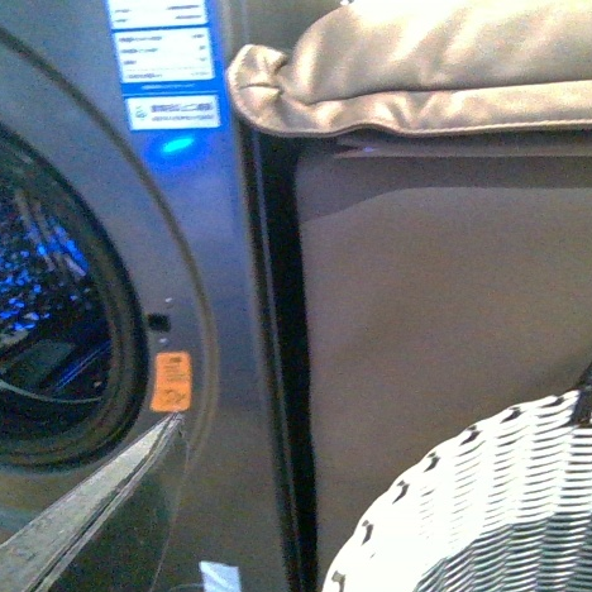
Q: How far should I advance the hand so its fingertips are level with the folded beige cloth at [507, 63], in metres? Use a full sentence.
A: Along where the gripper points, the separation between its tips and the folded beige cloth at [507, 63] is 0.247 m.
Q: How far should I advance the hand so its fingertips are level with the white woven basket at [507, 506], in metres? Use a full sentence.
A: Along where the gripper points, the separation between its tips and the white woven basket at [507, 506] is 0.181 m.
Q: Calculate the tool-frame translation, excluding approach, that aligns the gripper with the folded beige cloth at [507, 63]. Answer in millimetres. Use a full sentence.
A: Move the gripper 87 mm to the right and 48 mm up.
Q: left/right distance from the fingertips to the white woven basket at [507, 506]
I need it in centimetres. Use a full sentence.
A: Centering the tool tip on the white woven basket at [507, 506] calls for a sideways translation of 11.7 cm to the right.
